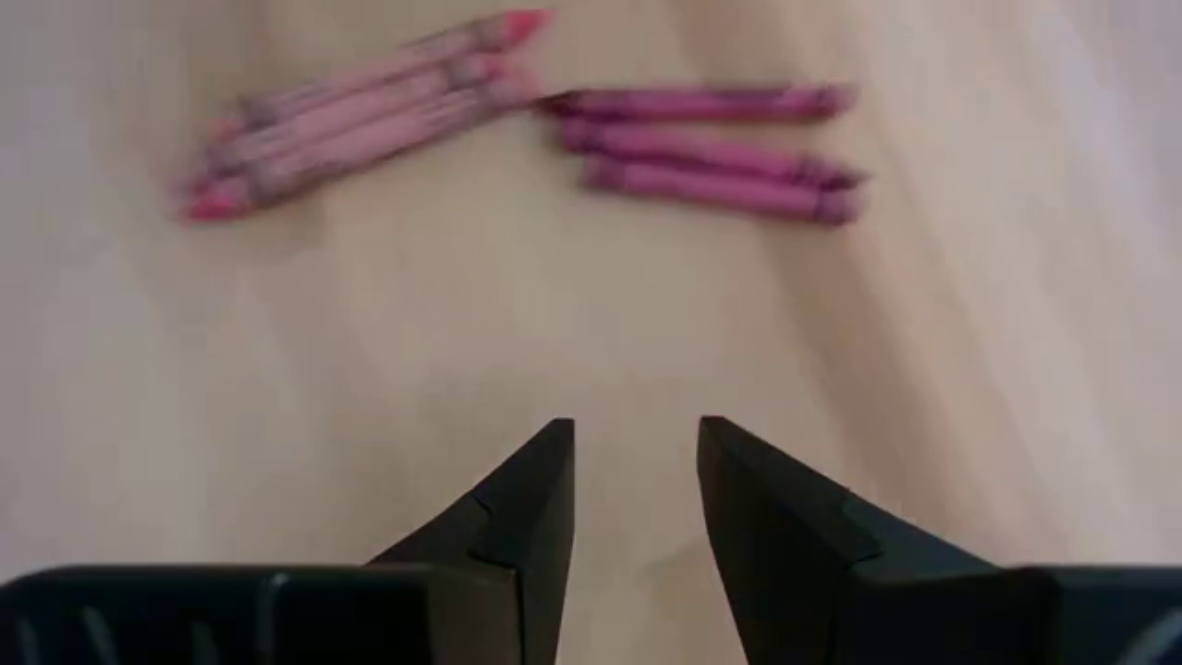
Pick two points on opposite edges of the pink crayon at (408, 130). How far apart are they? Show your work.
Real size ~ 9.3 cm
Edges: (189, 209), (533, 86)
Size in pixels = sqrt((533 - 189)**2 + (209 - 86)**2) = 365 px
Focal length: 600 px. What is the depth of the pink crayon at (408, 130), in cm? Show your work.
Depth = focal length * real size / size in pixels = 600 * 9.3 / 365 = 15.3 cm
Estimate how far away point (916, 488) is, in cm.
16.8
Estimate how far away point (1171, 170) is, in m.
0.198
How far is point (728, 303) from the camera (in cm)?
16.6
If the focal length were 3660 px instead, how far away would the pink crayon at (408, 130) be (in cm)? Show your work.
Depth = focal length * real size / size in pixels = 3660 * 9.3 / 365 = 93.3 cm
